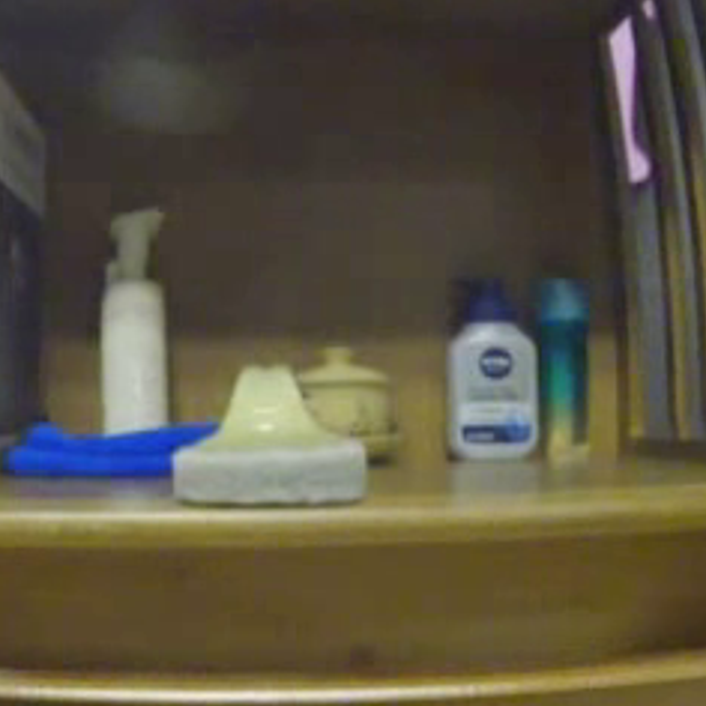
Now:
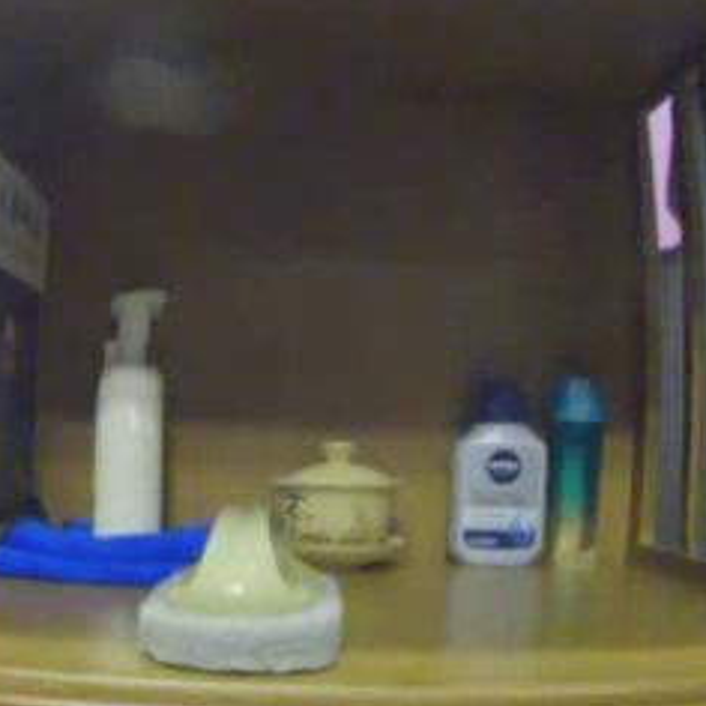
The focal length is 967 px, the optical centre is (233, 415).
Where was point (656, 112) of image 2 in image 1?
[617, 32]
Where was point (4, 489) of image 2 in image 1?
[16, 404]
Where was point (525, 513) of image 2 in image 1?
[519, 407]
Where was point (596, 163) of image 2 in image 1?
[563, 81]
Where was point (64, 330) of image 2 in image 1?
[64, 257]
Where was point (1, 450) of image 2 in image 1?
[12, 366]
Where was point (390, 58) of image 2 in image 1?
out of view
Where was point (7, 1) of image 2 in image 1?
out of view
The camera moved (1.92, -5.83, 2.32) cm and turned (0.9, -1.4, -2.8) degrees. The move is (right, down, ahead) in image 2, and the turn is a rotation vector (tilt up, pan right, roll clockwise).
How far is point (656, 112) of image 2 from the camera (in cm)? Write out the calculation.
Same point in image 1: (617, 32)
Lens distortion: too large to triangulate
Depth by eye ≈ 60.5 cm
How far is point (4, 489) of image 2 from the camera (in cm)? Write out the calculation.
Same point in image 1: (16, 404)
Lens distortion: too large to triangulate
Depth by eye ≈ 58.3 cm
